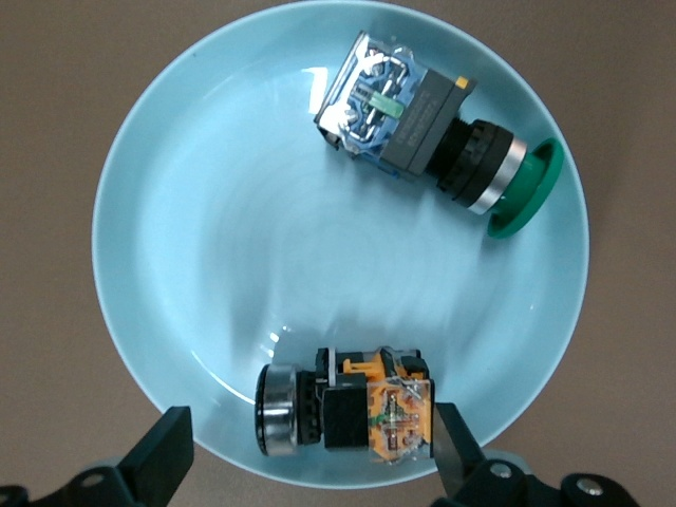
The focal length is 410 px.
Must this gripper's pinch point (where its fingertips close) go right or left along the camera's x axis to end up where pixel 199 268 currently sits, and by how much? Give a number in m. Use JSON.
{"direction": "left", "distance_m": 0.049}

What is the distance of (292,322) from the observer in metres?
0.17

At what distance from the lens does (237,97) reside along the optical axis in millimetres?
158

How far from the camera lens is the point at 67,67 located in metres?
0.16

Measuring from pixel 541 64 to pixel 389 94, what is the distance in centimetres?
6.9

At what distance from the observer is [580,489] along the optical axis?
0.10 m

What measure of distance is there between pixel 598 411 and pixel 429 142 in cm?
14.3

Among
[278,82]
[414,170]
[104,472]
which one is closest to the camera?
[104,472]

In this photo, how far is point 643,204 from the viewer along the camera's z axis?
16.3 centimetres

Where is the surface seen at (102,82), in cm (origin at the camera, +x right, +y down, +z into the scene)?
(-9.6, -7.0, 16.3)

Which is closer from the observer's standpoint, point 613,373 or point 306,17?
point 306,17

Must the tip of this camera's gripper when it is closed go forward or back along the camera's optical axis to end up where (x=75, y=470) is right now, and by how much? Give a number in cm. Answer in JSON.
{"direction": "forward", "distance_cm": 2.9}

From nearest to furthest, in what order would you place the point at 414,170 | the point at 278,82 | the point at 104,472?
the point at 104,472 < the point at 414,170 < the point at 278,82

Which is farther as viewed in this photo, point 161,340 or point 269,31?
point 161,340

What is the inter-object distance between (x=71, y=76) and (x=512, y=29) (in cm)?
17.4

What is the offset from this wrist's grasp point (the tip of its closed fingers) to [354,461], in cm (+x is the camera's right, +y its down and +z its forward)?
(1.6, 2.3, 0.7)

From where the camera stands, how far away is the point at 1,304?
181mm

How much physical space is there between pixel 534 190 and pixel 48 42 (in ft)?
0.63

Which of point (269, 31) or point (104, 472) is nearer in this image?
point (104, 472)

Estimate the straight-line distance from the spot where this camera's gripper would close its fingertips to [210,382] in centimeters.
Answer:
4.9

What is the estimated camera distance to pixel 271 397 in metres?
0.15

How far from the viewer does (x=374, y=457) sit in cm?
15.8

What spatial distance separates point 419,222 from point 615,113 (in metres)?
0.09

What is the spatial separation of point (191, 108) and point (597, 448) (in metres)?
0.23

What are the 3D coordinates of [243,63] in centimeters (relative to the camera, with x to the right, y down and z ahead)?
(-3.6, -7.2, 15.2)

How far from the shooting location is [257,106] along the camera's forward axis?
0.16 m

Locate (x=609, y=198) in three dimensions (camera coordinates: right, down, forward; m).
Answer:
(0.108, -0.024, 0.163)
